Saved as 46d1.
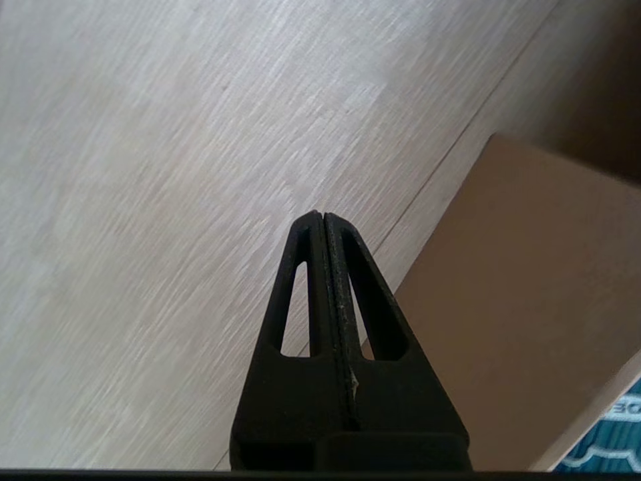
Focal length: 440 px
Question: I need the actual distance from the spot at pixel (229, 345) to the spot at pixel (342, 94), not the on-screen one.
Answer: The distance is about 6.0 inches.

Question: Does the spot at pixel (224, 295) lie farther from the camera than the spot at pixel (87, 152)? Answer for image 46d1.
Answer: Yes.

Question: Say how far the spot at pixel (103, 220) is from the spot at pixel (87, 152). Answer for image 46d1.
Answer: About 1.3 inches apart.

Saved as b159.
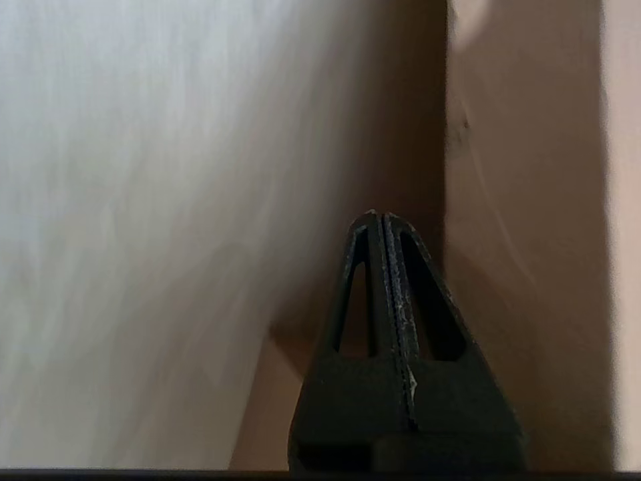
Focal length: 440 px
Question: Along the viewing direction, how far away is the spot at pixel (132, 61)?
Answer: Roughly 6.3 inches from the viewpoint.

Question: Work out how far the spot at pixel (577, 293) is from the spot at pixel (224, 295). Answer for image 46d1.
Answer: About 6.6 inches apart.

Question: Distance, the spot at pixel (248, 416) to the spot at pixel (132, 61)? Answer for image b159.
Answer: Just about 6.8 inches.

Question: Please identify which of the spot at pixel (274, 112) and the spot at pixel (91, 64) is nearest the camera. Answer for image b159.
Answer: The spot at pixel (91, 64) is in front.

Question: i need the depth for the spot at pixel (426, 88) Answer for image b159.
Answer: Estimated at 9.1 inches.

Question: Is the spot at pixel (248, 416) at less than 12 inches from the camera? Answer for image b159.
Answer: Yes.

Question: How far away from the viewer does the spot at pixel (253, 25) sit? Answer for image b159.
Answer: Roughly 6.9 inches from the viewpoint.

